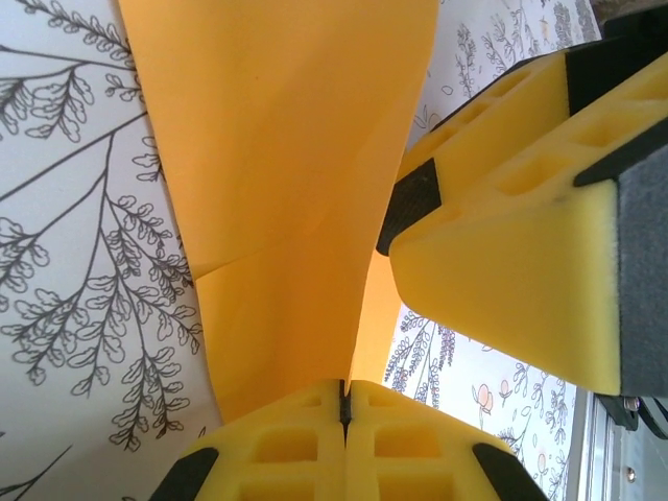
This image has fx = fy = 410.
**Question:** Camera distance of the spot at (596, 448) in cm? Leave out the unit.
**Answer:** 26

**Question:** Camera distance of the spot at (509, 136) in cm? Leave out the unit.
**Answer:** 10

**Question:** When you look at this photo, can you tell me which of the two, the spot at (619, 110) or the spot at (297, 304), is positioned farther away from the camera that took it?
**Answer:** spot at (297, 304)

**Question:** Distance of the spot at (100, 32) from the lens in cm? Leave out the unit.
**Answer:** 8

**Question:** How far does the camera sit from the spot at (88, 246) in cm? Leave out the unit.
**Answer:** 8

